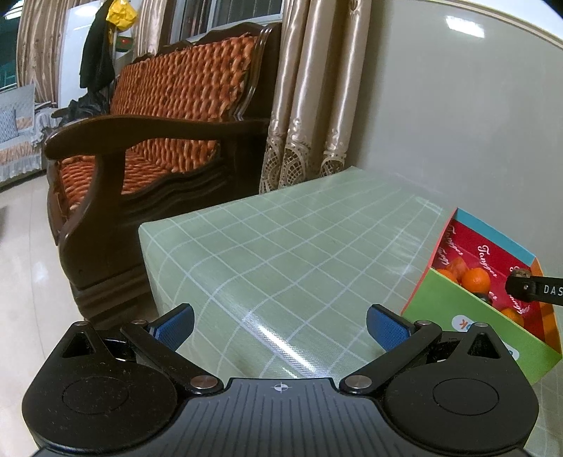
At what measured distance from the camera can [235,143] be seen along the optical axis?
66.3 cm

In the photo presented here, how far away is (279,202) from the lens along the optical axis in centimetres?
36.5

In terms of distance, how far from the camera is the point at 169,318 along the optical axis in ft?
0.346

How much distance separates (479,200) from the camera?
47.8 centimetres

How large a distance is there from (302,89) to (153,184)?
43.0 cm

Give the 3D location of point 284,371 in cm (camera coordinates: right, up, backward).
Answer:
(0.3, -8.8, -16.5)

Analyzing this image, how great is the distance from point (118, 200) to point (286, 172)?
1.327 feet

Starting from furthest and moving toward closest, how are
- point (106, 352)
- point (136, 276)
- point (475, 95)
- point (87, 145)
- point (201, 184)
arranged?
point (201, 184) → point (136, 276) → point (475, 95) → point (87, 145) → point (106, 352)

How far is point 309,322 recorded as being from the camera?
0.195 meters

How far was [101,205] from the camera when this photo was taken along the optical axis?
0.461m

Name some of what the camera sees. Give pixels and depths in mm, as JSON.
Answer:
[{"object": "green checked table", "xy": [281, 246], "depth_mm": 278}]

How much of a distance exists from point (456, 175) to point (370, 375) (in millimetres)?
618

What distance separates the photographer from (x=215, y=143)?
0.698 m

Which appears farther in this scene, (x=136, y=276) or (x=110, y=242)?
(x=136, y=276)

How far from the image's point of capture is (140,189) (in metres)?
0.575

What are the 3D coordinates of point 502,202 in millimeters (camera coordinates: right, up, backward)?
(507, 92, -437)

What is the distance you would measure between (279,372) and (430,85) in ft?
2.158

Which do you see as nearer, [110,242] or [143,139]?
[143,139]
